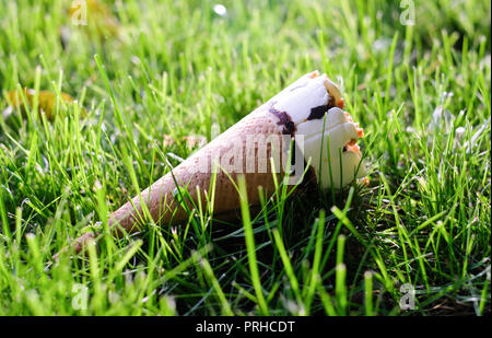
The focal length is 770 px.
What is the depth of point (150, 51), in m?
0.569
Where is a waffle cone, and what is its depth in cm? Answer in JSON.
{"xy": [203, 174], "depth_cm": 37.0}
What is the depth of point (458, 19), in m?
0.588
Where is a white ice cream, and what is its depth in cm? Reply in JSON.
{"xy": [323, 130], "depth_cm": 35.9}
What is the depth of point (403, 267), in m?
0.360
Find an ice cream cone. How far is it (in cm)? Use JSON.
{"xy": [255, 154], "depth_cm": 36.7}
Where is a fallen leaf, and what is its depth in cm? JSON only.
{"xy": [43, 101], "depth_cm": 49.0}
